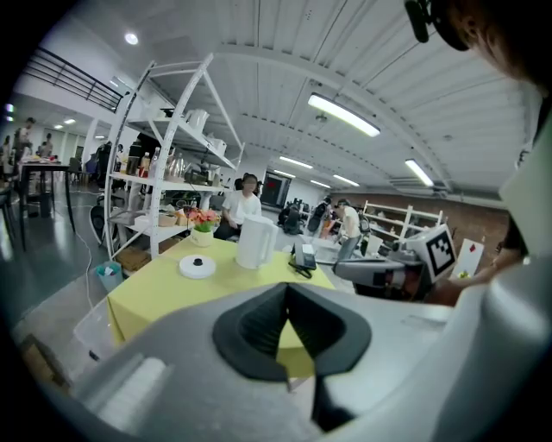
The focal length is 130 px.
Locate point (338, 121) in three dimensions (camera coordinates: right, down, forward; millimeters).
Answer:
(1121, -1942, 2115)

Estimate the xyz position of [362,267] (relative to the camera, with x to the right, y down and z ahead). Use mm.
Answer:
(117, 70, 165)

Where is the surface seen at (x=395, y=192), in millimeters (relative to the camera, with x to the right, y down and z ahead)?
(4249, -1007, 3930)

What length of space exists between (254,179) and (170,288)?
1588 millimetres

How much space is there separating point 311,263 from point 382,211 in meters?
5.165

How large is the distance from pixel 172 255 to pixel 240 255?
0.303 meters

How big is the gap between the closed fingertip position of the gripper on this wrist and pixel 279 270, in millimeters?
541

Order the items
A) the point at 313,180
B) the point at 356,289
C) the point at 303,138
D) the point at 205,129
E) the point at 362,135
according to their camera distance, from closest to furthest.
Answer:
the point at 356,289, the point at 205,129, the point at 362,135, the point at 303,138, the point at 313,180

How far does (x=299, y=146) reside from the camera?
3.828 metres

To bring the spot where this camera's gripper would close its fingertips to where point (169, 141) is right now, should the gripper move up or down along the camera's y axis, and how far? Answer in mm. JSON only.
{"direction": "up", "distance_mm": 526}

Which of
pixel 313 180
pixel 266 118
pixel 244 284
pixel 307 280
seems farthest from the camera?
pixel 313 180

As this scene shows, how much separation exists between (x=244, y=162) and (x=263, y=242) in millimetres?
5887

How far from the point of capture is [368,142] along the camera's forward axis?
94.95 inches

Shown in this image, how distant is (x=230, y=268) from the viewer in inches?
20.67

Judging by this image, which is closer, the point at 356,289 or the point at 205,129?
the point at 356,289

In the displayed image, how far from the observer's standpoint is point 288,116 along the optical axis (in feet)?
8.025

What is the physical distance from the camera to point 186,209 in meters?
1.218

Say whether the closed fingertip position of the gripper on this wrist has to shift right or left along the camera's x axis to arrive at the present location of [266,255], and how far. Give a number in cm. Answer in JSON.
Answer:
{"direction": "left", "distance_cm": 7.0}

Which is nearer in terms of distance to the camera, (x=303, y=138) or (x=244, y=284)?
(x=244, y=284)

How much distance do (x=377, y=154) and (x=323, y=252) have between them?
2852mm

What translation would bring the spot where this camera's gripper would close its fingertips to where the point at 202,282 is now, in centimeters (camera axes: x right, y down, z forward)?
(-28.4, 16.8, 27.5)

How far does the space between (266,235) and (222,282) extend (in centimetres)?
24.9

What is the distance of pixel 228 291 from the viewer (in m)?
0.391

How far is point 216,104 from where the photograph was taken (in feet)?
3.016

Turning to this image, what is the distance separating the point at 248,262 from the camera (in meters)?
0.557

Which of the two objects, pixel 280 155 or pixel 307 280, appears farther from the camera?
pixel 280 155

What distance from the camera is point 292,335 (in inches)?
11.21
